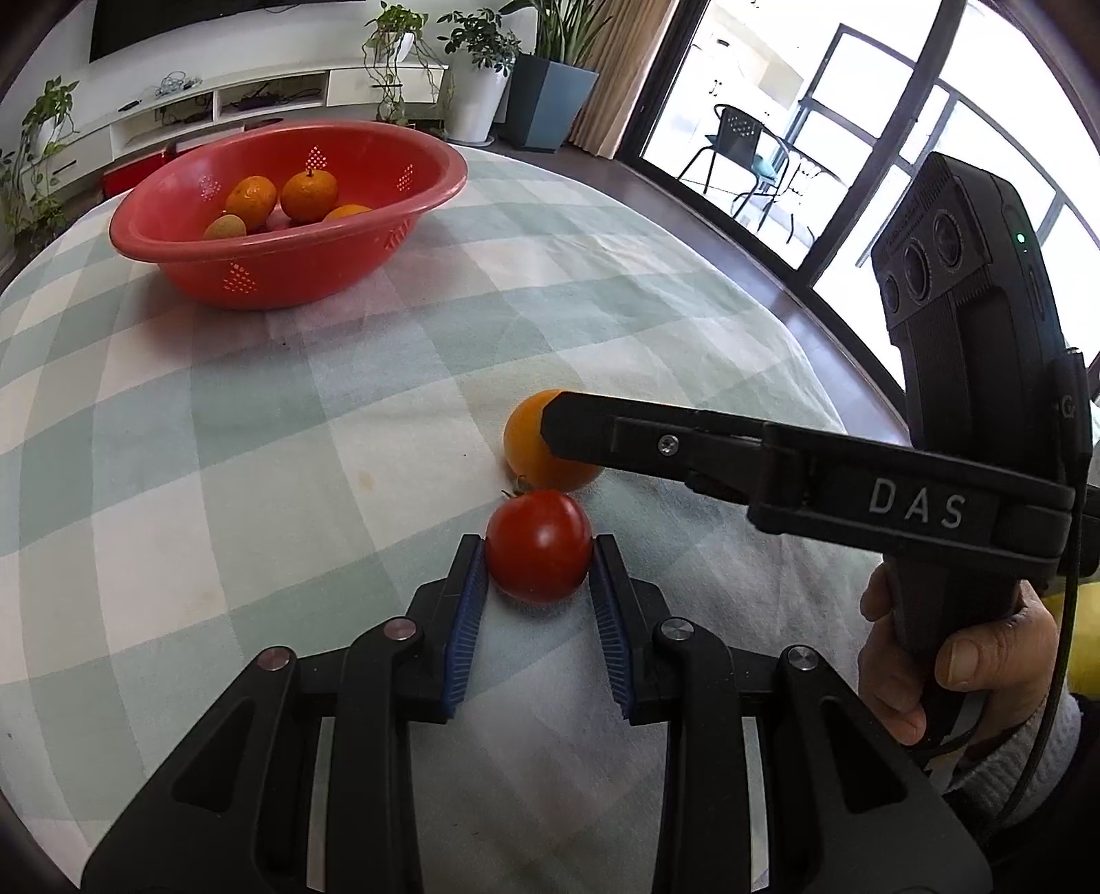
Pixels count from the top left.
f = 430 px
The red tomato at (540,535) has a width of 30 millimetres.
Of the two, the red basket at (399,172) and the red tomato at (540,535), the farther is the red basket.
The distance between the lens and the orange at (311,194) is 201 millimetres.
